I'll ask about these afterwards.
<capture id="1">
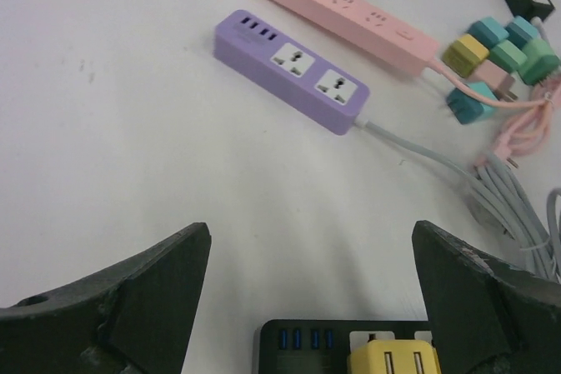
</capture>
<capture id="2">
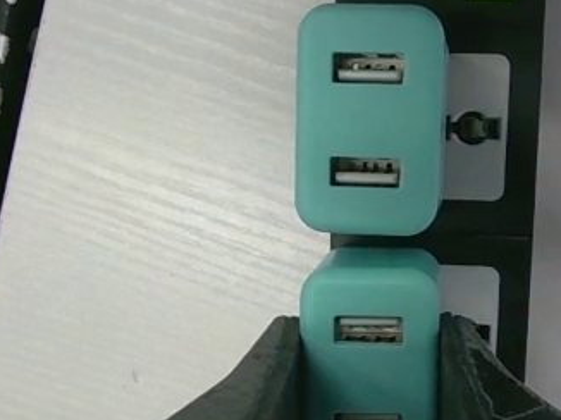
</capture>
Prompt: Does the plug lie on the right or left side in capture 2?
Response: right

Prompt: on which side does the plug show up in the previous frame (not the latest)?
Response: right

